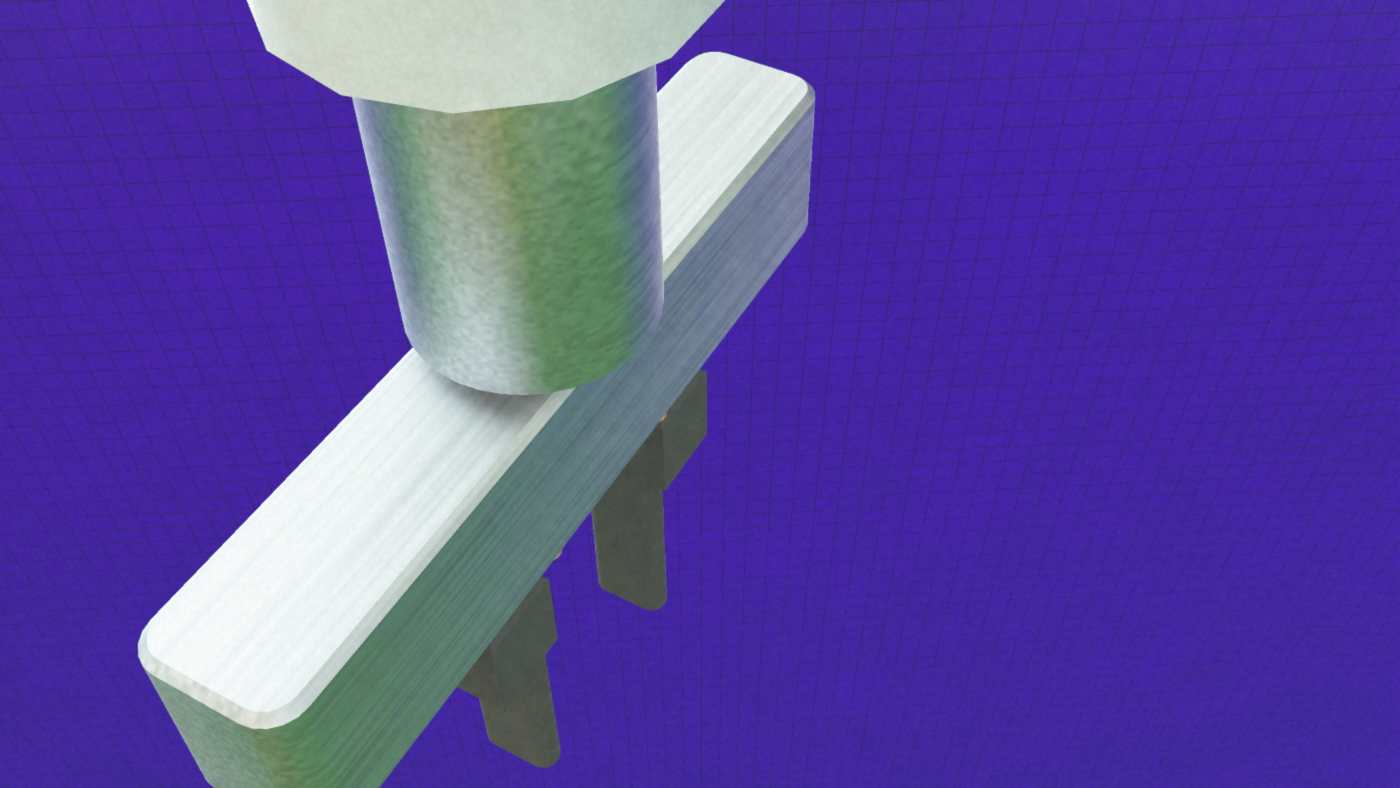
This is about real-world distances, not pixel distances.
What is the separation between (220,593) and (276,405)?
420mm

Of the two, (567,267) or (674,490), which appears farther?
(674,490)

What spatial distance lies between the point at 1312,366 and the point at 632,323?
0.485 metres

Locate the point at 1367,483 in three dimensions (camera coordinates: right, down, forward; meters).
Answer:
(0.315, 0.042, 0.675)

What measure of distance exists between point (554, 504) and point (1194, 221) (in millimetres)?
390

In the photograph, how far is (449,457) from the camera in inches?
7.95

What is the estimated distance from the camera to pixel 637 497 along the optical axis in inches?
10.90

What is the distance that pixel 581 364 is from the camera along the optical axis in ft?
0.669

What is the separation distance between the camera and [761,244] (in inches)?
10.33

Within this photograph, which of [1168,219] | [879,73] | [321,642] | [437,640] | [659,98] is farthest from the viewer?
[1168,219]

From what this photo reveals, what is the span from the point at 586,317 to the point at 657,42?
0.048m

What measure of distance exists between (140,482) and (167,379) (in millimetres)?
72

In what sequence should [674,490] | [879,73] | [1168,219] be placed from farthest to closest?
1. [674,490]
2. [1168,219]
3. [879,73]

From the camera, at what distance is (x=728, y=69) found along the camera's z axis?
0.264m

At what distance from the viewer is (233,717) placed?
0.577 feet

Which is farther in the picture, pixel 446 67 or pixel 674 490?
pixel 674 490

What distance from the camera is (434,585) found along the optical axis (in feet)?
0.641

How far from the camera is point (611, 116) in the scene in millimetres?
178

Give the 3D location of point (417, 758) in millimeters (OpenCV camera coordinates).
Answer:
(-164, 211, 829)

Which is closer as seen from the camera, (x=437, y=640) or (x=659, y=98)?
(x=437, y=640)

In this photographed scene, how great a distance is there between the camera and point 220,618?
18.4cm

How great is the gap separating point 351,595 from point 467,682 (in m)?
0.059

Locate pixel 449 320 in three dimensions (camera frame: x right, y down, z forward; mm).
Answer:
(-35, -10, 198)
